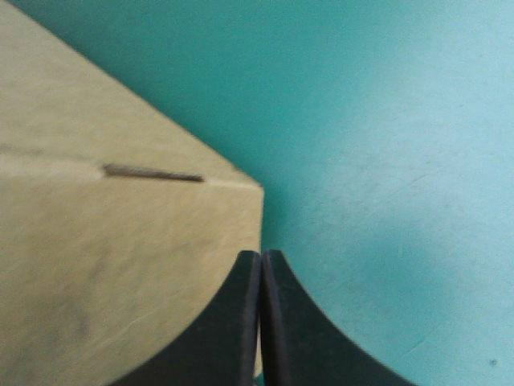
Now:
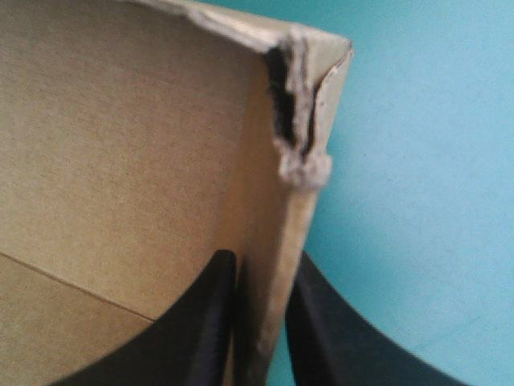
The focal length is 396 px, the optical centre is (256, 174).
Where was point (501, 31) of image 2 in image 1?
out of view
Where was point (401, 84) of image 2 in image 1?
[502, 30]
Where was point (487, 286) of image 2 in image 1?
out of view
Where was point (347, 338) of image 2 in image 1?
on the gripper
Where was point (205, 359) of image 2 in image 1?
on the gripper
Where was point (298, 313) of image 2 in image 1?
on the gripper
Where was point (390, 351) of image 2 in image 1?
on the gripper
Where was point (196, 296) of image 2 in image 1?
on the gripper
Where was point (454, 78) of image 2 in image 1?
out of view
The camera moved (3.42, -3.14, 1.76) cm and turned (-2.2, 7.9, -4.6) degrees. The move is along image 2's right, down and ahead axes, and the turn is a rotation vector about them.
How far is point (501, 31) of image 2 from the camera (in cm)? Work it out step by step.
Match in image 1: out of view, so can't triangulate
Estimated depth: about 22.5 cm
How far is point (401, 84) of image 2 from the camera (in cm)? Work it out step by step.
Match in image 1: (502, 30)
Lens distortion: small
Without the rotation = (502, 30) rotated by (2.2, -7.9, 4.6) degrees = (445, 41)
Shift in x = 445 - 401 = 44 px
Pixels from centre = 445 - 256 = 189 px
Depth = (focal length * move right - pixels from centre * move ahead) / shift = (396 * 3.42 - 189 * 1.76) / 44 = (1354.32 - 332.64) / 44 = 1021.68 / 44 = 23.2 cm
